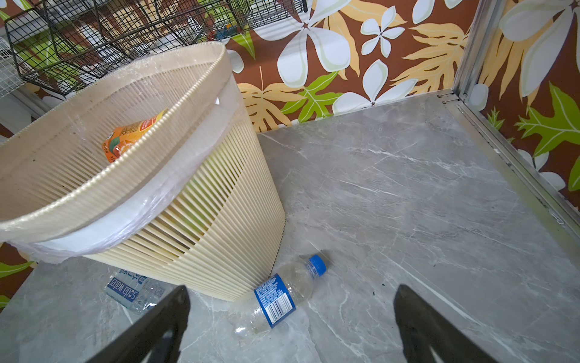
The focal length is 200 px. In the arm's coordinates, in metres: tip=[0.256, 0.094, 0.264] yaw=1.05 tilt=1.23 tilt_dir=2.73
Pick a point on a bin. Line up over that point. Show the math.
Bin: at (176, 213)
Spot straight below the gripper: (343, 350)
Gap right in the image ≈ -0.103 m
Gap up in the image ≈ 0.070 m
Image right, in the arm's axes = (cos(yaw), sin(yaw)) = (cos(1.05), sin(1.05)) = (0.498, 0.867)
Image up, in the arm's axes = (-sin(yaw), cos(yaw)) = (-0.867, 0.498)
Move = gap right × image right + gap up × image up = -0.103 × (0.498, 0.867) + 0.070 × (-0.867, 0.498) = (-0.112, -0.054) m
Goal = tip + move = (0.256, 0.094) + (-0.112, -0.054) = (0.144, 0.040) m
Distance to move = √((-0.112)² + (-0.054)²) = 0.124 m
Lined up to begin with (within 0.02 m)? 0.124 ≥ 0.02, so no
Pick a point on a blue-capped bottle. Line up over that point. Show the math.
Blue-capped bottle: at (262, 306)
Spot straight below the gripper: (343, 350)
Gap right in the image ≈ -0.094 m
Gap up in the image ≈ 0.042 m
Image right, in the arm's axes = (cos(yaw), sin(yaw)) = (cos(1.05), sin(1.05)) = (0.498, 0.867)
Image up, in the arm's axes = (-sin(yaw), cos(yaw)) = (-0.867, 0.498)
Move = gap right × image right + gap up × image up = -0.094 × (0.498, 0.867) + 0.042 × (-0.867, 0.498) = (-0.083, -0.061) m
Goal = tip + move = (0.256, 0.094) + (-0.083, -0.061) = (0.173, 0.033) m
Distance to move = √((-0.083)² + (-0.061)²) = 0.103 m
Lined up to begin with (within 0.02 m)? 0.103 ≥ 0.02, so no
